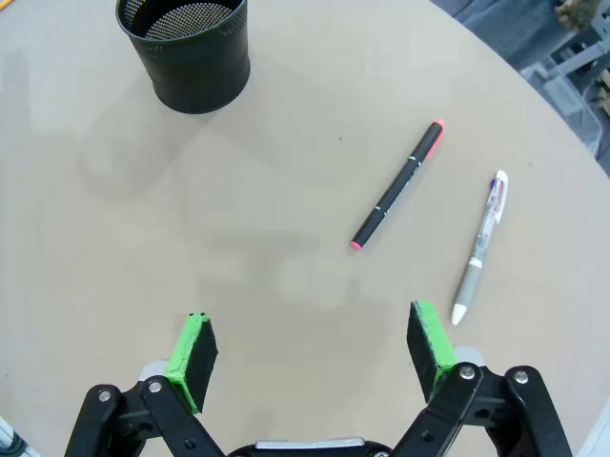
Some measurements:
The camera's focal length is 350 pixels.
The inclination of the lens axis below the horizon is 80°.
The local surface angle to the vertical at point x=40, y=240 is 90°.
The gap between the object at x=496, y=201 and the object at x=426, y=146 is 6.5 cm.
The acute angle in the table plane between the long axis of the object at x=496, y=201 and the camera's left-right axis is 64°.
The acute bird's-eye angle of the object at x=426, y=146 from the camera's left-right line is 53°.
